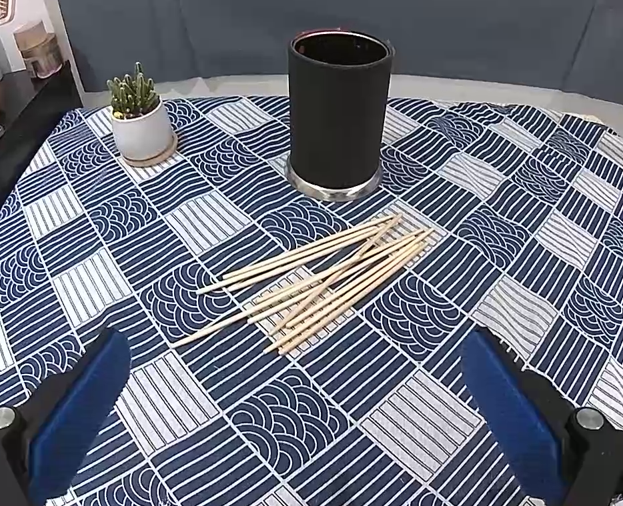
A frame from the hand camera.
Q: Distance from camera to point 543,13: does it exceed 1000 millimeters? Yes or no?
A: no
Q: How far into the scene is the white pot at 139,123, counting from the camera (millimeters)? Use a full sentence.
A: The white pot at 139,123 lies at roughly 446 millimeters from the camera.
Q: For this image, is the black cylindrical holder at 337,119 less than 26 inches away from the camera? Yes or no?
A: yes
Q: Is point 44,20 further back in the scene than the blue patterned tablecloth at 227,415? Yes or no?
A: yes
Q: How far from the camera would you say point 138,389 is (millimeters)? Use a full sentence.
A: Point 138,389 is at a depth of 310 millimeters.
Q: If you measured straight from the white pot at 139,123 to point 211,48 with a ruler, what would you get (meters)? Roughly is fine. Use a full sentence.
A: A string stretched from the white pot at 139,123 to point 211,48 would measure 0.24 meters.
